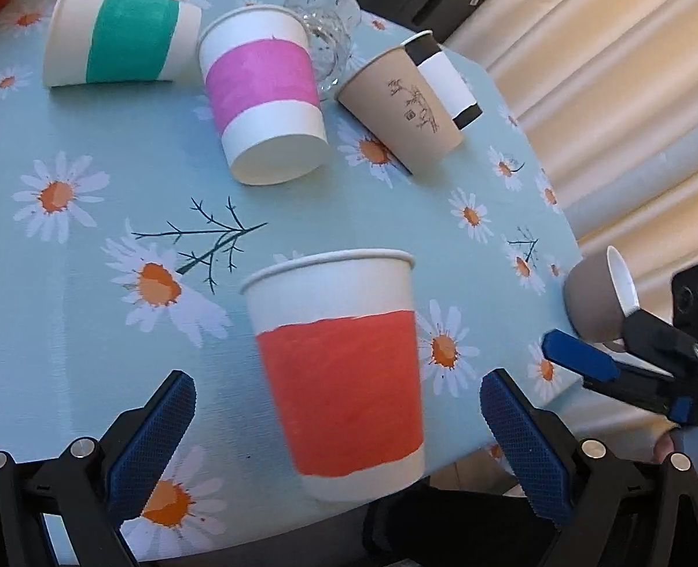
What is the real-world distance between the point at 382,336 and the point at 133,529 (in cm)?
13.6

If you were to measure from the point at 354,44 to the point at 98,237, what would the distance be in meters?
0.326

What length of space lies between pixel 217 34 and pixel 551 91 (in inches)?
40.39

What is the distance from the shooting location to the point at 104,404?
0.394 ft

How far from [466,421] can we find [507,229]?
0.653ft

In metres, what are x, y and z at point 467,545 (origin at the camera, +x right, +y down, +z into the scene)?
(0.144, 0.314, 0.325)

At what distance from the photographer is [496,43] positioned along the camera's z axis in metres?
0.922

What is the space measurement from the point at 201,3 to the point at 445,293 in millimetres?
336

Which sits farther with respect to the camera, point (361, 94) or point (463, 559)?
point (463, 559)

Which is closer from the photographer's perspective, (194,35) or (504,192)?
(194,35)

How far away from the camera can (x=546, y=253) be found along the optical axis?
0.361 m

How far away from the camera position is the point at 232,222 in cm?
18.3

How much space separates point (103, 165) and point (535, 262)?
37.9 cm

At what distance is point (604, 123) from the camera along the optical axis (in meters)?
0.706

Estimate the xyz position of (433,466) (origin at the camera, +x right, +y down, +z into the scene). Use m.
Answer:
(0.051, 0.110, 0.192)

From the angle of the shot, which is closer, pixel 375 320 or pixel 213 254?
pixel 375 320

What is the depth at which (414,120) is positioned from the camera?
231mm

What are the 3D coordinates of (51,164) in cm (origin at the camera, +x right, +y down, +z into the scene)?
(-16.0, -6.3, 13.5)

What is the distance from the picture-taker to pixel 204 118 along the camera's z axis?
0.644ft

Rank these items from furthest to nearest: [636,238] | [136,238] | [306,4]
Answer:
1. [636,238]
2. [306,4]
3. [136,238]

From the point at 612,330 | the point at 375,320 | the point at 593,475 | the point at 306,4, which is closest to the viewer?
the point at 593,475

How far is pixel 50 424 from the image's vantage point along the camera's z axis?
0.336 feet

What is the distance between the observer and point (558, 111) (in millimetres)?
813
